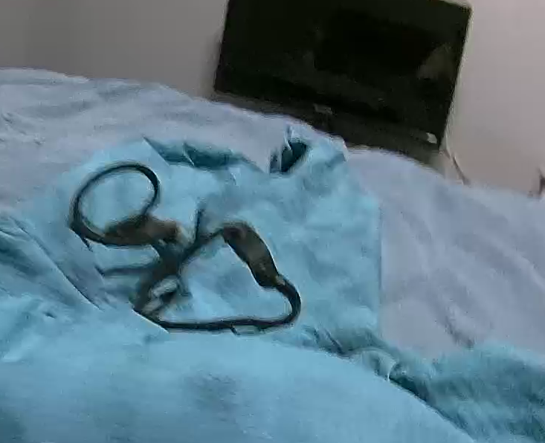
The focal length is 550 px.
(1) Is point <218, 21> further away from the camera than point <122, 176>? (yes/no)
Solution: Yes
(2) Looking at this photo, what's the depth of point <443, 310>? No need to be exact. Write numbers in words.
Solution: Four hundred ninety-five millimetres
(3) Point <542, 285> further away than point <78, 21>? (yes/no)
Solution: No
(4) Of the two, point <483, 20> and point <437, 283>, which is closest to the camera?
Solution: Point <437, 283>
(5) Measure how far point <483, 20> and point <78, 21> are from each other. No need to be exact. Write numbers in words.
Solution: One thousand six hundred ninety-seven millimetres
